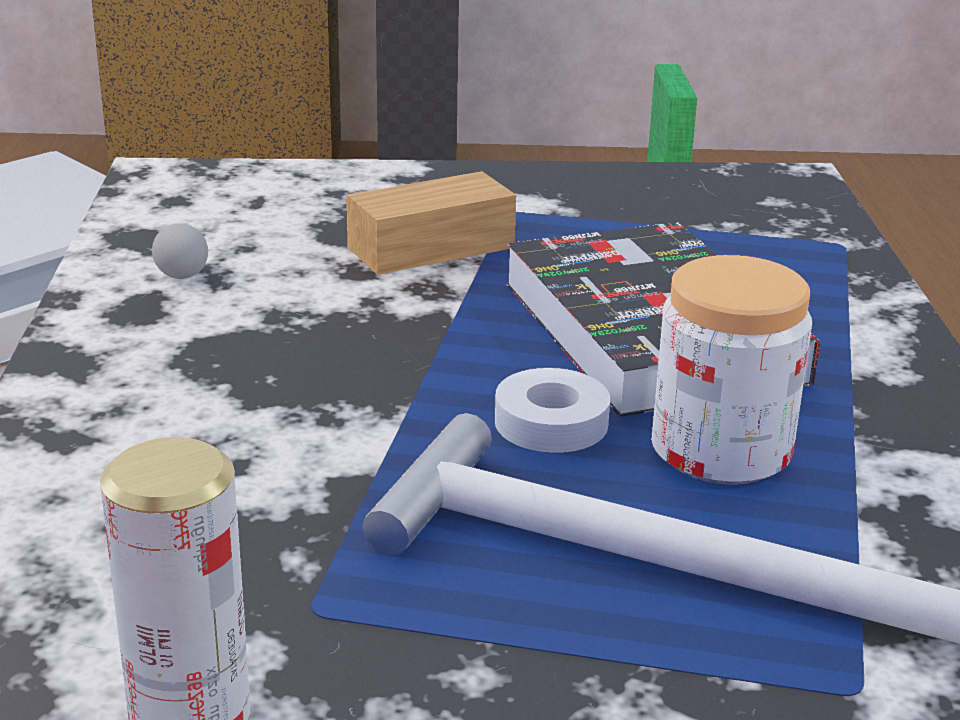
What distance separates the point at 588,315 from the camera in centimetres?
94.1

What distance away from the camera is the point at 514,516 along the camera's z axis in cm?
77.1

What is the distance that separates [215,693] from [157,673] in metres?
0.03

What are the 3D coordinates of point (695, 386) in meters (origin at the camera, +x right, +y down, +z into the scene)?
(0.118, 0.015, 0.800)

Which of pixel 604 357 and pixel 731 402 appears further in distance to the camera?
pixel 604 357

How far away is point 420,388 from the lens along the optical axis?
3.012 feet

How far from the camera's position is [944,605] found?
2.283 ft

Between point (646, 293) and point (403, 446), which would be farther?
point (646, 293)

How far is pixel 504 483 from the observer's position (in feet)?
2.55

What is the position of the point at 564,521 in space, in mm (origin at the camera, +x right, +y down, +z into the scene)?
(44, 84, 760)

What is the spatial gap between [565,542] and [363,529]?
10.7 cm

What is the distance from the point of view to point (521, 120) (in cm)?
354.2

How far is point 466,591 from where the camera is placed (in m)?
0.73

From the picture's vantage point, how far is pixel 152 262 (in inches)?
42.47

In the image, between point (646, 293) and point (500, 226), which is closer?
point (646, 293)

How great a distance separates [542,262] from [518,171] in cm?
26.6

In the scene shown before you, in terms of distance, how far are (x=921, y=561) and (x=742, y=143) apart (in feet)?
9.51
